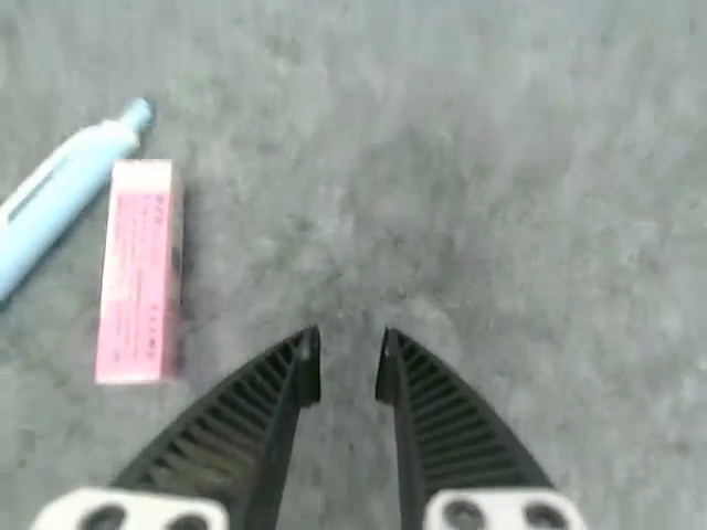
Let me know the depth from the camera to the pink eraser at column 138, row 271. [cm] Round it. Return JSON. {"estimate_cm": 13}
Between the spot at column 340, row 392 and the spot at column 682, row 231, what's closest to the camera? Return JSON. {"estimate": "spot at column 340, row 392"}
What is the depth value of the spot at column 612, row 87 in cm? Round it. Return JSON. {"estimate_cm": 19}
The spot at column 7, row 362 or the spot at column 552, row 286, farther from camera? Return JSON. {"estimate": "spot at column 552, row 286"}
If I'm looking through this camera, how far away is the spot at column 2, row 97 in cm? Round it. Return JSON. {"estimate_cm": 15}
